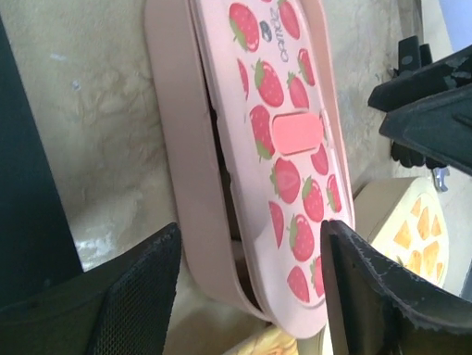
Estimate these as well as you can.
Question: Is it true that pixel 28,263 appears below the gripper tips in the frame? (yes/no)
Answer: Yes.

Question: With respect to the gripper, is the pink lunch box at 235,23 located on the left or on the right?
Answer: My answer: left.

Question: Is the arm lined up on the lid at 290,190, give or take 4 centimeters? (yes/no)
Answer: Yes

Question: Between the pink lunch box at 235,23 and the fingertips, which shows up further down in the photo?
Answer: In the photo, the fingertips appear further down.

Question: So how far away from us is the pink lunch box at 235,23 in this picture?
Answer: 17.0 centimeters or so.

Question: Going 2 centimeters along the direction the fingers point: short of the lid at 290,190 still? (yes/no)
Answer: Yes

